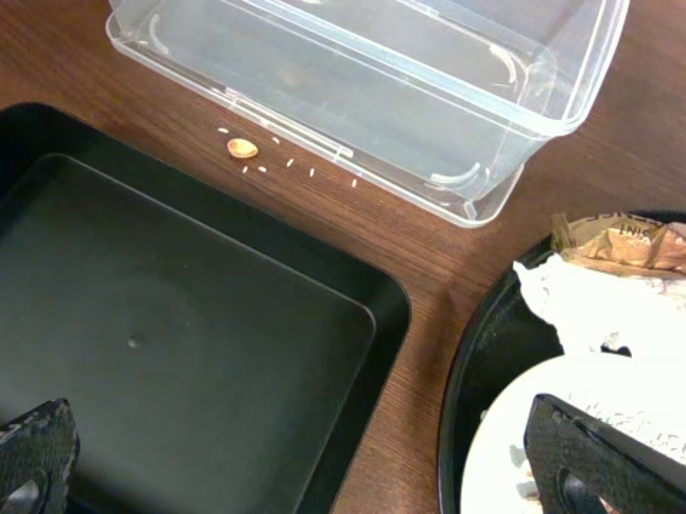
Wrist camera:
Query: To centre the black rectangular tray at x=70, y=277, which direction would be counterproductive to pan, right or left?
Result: Right.
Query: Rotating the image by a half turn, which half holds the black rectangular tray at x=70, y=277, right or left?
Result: Right.
